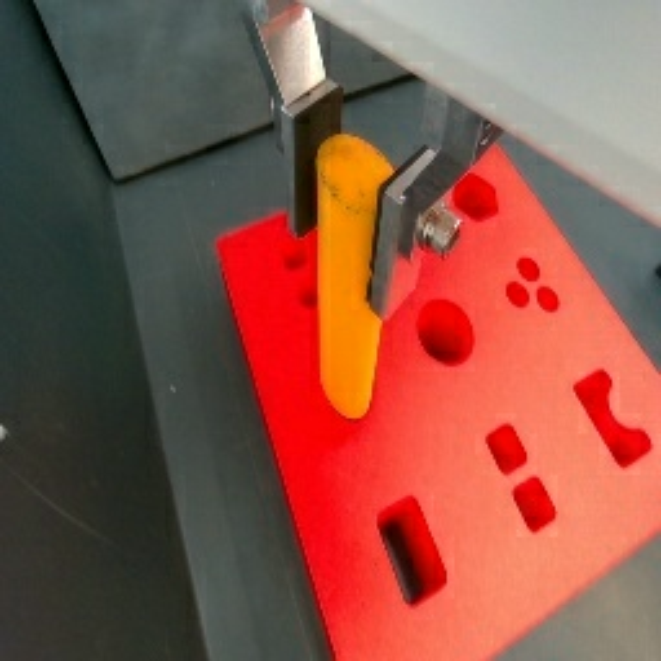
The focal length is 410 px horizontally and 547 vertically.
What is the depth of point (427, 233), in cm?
11.1
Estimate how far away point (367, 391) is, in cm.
20.7
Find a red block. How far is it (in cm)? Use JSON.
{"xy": [424, 530], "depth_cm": 21.2}
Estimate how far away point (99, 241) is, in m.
0.30
